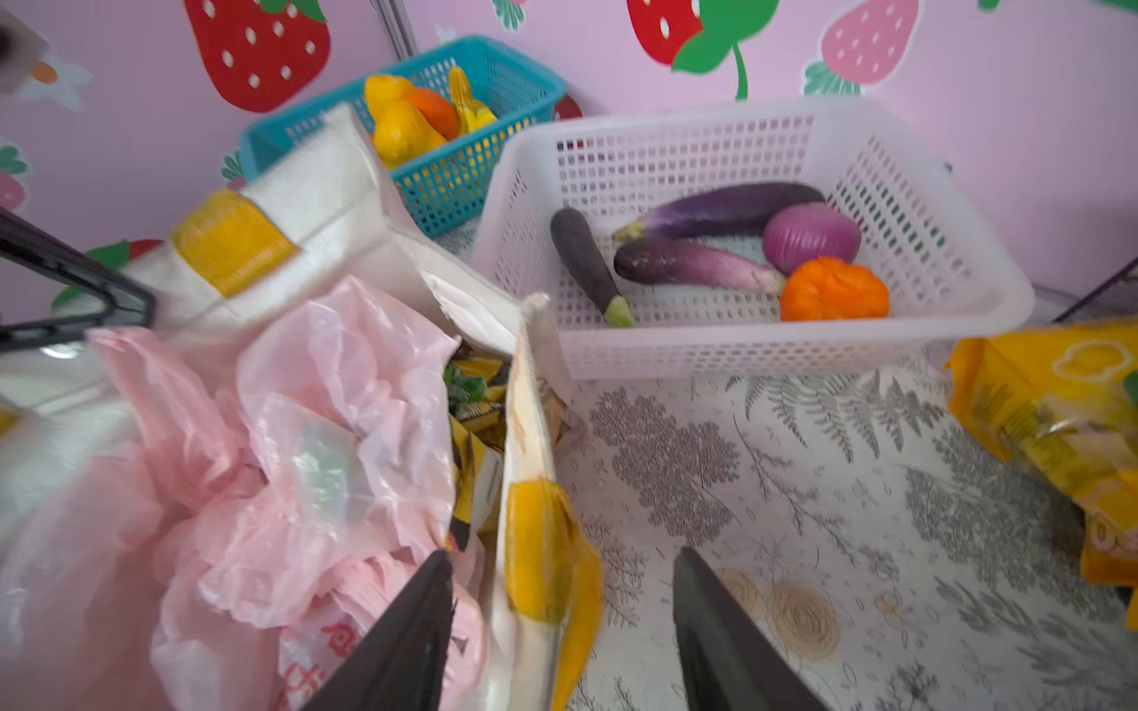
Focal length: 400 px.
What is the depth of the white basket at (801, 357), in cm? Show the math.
Actual size ~ 35.9 cm
Edge pixels: (474, 248), (994, 228)
Size in the image = sqrt((994 - 474)**2 + (248 - 228)**2) = 520 px
Distance = focal length * actual size / size in the image = 400 * 35.9 / 520 = 27.6 cm
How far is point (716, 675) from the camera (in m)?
0.07
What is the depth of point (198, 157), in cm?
52.9
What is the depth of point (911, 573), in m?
0.25
